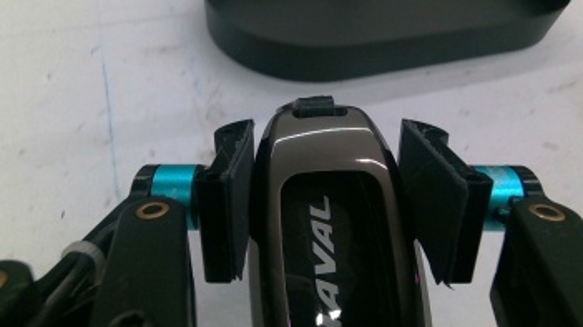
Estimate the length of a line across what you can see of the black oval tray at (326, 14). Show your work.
True size ≈ 25.2 cm
Edges: (206, 14), (558, 14)
Size in the image = 558 - 206 = 352 px
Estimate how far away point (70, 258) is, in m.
0.07
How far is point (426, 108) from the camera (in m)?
0.23
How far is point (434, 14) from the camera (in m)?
0.30
